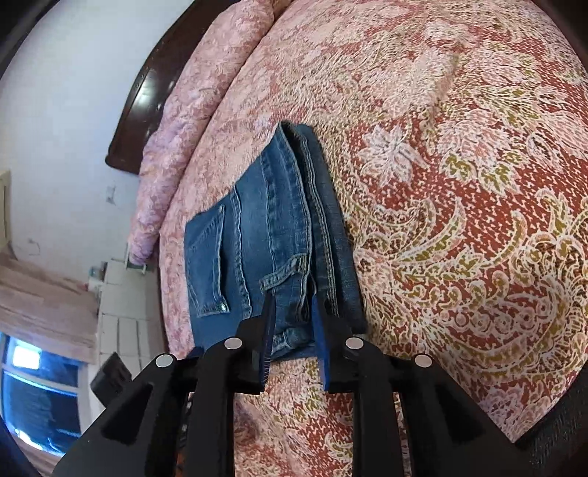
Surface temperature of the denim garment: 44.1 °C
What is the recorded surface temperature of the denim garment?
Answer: The recorded surface temperature of the denim garment is 44.1 °C.
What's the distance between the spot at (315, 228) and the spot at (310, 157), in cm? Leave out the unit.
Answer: 6
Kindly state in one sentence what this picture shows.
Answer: The picture shows black gripper fingers beside folded blue denim pants on a red and cream patterned fabric surface.
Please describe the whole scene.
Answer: A folded pair of blue denim pants lies on a surface covered in red and cream patterned fabric. Black gripper fingers reach in from the bottom of the view, close to the pants. A dark headboard-like edge, a pale wall and a window appear on the left side.
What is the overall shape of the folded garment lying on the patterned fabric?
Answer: The folded garment is roughly rectangular.
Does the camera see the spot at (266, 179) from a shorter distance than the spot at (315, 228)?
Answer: No
